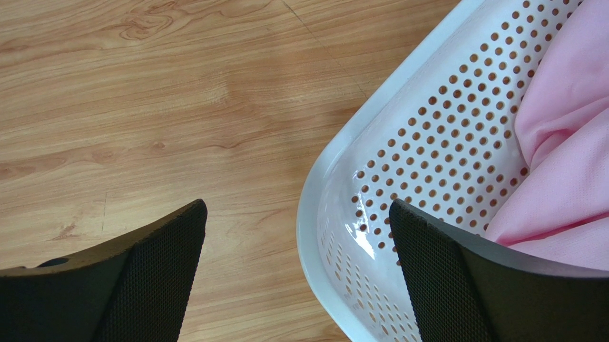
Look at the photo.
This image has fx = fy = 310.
- How far away from the viewer does the point at (x=258, y=118) sit? No need to be exact. Tell me briefly.
- I'd estimate 26 cm.
- Does the point at (x=566, y=42) lie beyond 40 cm of the camera?
- No.
- Give the depth of the pink t-shirt at pixel (x=564, y=143) relative to the camera. No need to be exact. Tell me briefly.
- Roughly 21 cm.
- Looking at this photo, what's the depth of the point at (x=560, y=230)? No need to be exact. Tell me briefly.
- Close to 21 cm.
